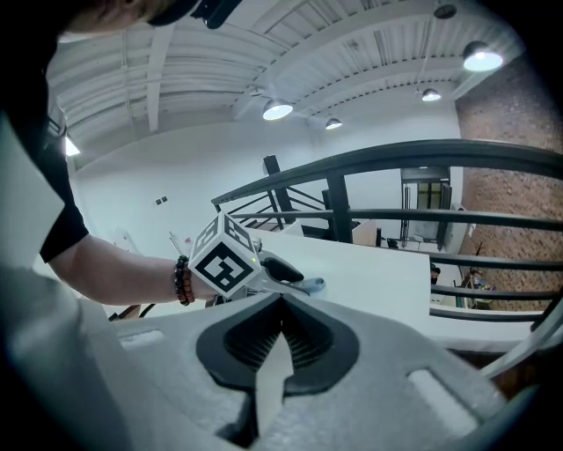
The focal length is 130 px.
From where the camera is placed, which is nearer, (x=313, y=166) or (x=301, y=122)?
(x=313, y=166)

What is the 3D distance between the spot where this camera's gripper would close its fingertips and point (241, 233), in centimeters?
10.3

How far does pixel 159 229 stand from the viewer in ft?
6.72

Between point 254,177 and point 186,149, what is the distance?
1757 mm

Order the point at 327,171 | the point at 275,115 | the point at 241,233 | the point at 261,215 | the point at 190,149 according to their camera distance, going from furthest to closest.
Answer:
the point at 190,149 > the point at 275,115 > the point at 261,215 > the point at 327,171 > the point at 241,233

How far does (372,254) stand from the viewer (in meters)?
0.28

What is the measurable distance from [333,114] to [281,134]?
2556mm

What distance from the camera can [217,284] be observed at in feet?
0.48

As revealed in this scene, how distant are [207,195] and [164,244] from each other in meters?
1.33

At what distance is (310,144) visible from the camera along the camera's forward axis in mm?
4942

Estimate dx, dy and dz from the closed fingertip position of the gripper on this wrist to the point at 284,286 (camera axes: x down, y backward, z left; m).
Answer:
(0.045, -0.102, -0.010)

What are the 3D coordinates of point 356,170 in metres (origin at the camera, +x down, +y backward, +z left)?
(-0.197, -0.408, -0.258)

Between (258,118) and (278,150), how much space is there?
3.749ft

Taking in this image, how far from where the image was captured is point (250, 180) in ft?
10.86

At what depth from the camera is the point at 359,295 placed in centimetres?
20.1

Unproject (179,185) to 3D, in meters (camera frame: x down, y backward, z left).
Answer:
(-0.844, -2.230, 2.084)

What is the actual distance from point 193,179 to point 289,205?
2095mm

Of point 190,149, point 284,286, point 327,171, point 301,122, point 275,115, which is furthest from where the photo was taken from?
point 301,122

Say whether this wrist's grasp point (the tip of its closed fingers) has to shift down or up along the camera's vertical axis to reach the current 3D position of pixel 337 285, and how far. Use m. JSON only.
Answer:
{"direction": "down", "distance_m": 0.062}

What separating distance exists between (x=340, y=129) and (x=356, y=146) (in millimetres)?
958

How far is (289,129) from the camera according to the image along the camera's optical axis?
162.41 inches

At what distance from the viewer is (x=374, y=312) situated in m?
0.16

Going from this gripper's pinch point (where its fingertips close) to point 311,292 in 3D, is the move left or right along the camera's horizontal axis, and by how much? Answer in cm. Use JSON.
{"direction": "right", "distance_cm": 6.4}

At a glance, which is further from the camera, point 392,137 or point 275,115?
point 392,137

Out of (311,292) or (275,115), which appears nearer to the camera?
(311,292)

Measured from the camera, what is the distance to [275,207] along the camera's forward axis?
2.23 m

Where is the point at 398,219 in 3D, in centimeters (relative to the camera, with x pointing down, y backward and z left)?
(-2.8, -39.9, -42.9)
